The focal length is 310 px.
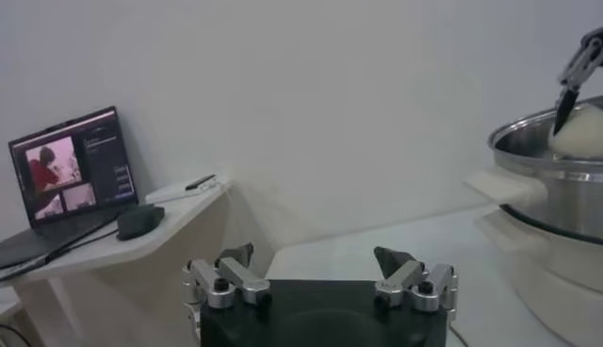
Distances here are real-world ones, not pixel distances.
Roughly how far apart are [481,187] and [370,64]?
0.42m

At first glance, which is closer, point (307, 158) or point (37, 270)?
point (37, 270)

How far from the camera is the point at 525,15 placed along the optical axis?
58.8 centimetres

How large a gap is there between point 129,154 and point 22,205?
0.41 meters

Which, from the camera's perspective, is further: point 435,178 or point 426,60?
point 435,178

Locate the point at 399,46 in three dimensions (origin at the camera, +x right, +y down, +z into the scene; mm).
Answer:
(201, -267, 644)

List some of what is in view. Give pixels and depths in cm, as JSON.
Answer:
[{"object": "laptop", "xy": [72, 169], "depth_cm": 82.0}]

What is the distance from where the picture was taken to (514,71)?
0.62 metres

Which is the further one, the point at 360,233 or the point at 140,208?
the point at 360,233

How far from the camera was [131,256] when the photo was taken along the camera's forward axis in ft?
1.49

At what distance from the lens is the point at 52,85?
805 mm

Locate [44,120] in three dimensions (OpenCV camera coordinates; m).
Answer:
(-0.703, -0.148, 0.834)

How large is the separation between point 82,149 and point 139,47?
1.021 ft

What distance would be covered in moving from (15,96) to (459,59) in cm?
111.6

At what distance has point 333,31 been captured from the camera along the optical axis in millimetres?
659

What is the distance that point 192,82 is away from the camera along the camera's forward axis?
74.0 centimetres

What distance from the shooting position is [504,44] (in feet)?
1.99

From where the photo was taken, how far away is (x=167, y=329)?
3.131ft
